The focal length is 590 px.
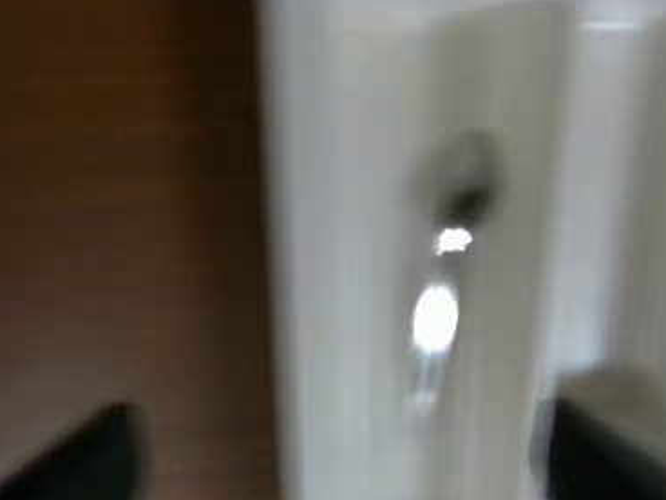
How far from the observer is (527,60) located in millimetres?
212

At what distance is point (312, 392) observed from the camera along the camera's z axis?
21.4 centimetres

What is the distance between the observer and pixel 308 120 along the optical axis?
0.598 feet

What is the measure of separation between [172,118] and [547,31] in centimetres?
13.9

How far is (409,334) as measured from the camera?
0.258m

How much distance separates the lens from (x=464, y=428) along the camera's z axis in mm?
264

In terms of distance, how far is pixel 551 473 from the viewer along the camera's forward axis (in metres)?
0.089

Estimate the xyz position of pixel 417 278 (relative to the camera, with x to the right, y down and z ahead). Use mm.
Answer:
(36, 12, 248)

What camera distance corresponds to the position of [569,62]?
0.640ft

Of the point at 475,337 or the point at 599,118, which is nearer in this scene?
the point at 599,118

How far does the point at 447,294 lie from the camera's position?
25.1 cm

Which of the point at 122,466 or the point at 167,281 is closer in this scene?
the point at 122,466

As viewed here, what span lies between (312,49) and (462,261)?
113 millimetres

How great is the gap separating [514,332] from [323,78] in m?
0.130

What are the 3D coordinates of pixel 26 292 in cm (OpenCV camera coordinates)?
(-12.7, 1.7, 24.7)

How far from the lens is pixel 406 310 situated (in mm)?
254

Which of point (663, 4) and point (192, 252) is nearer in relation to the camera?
point (663, 4)

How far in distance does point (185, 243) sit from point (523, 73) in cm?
14.9

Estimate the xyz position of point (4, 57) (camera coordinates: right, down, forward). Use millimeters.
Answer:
(-121, -71, 215)

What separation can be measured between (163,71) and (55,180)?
6.2 cm

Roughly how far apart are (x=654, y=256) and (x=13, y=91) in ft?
0.866

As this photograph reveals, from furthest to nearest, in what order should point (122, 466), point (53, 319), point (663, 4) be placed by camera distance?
point (53, 319), point (663, 4), point (122, 466)

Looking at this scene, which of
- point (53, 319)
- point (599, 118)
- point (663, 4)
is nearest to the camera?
point (663, 4)
